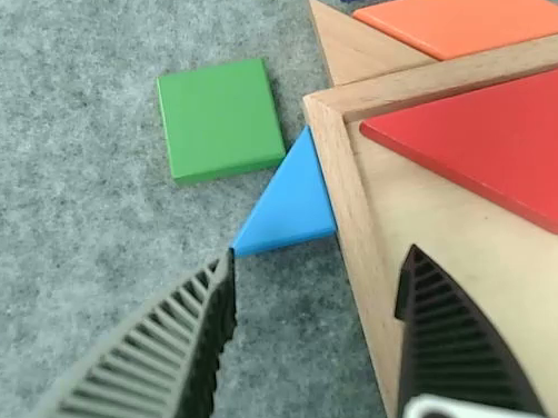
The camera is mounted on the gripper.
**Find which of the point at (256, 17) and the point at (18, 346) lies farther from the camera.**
The point at (256, 17)

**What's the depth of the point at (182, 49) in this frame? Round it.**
0.15 metres

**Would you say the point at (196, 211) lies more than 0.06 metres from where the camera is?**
Yes

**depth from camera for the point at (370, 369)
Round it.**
0.14 metres

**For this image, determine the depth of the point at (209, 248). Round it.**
0.14 metres

